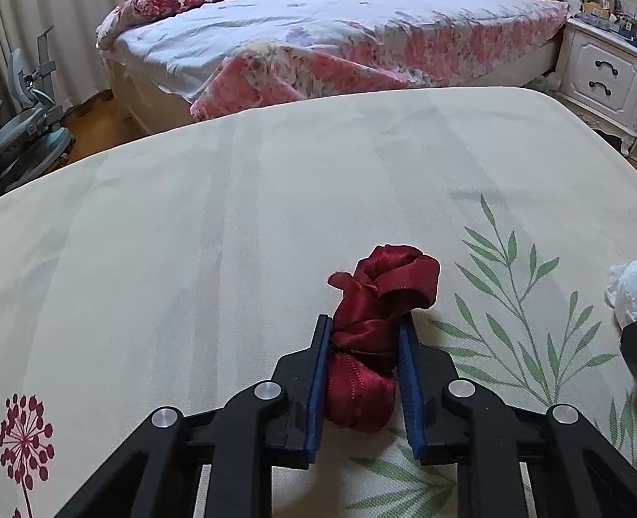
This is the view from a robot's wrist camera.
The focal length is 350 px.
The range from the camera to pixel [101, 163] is 24.9 centimetres.
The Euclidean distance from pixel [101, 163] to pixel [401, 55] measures 56.1 centimetres.
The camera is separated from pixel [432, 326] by 13.4 centimetres.
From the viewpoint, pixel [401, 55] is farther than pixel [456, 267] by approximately 41.3 centimetres.
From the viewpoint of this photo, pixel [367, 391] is 9.5 centimetres away.
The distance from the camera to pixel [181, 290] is 15.9 centimetres.
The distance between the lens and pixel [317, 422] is 7.4 centimetres.
